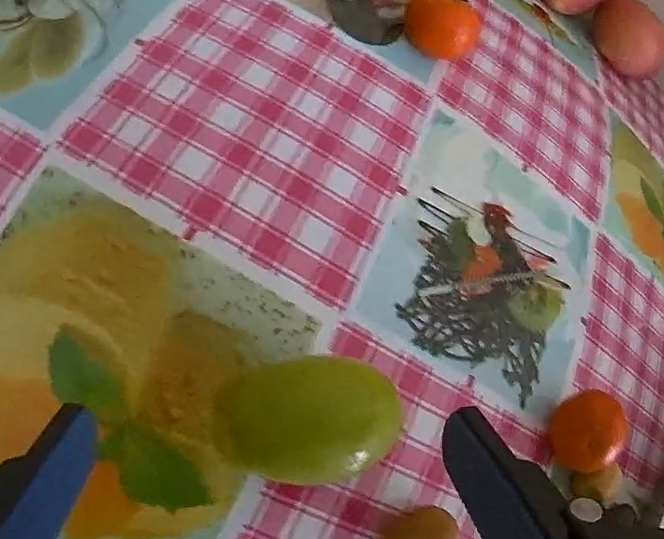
<question>Which is the more faraway one, the green mango at pixel [313, 419] or the surface at [419, 225]?</question>
<answer>the surface at [419, 225]</answer>
<question>is the surface at [124, 246] closer than 9.5 cm to the camera</question>
<answer>no</answer>
<question>What distance separates the surface at [457, 429] from the camera?</question>
<answer>around 11 cm</answer>
